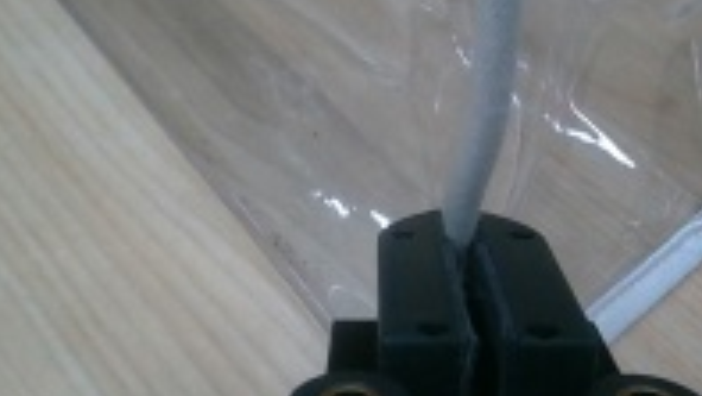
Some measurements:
How far is the spot at x=675, y=322 from where the picture was taken?
Answer: About 18.3 cm
If you measured straight from the spot at x=422, y=151 to the spot at x=675, y=322 with a ruler, what would you get?
Answer: About 7.9 cm
Distance of the spot at x=347, y=394 relative to the spot at x=169, y=112?
Answer: About 16.2 cm
Estimate the true distance between the spot at x=404, y=347 and the spot at x=105, y=148.
Answer: About 15.6 cm
Out of the spot at x=657, y=347 and the spot at x=105, y=148, which one is the farther away?
Answer: The spot at x=105, y=148
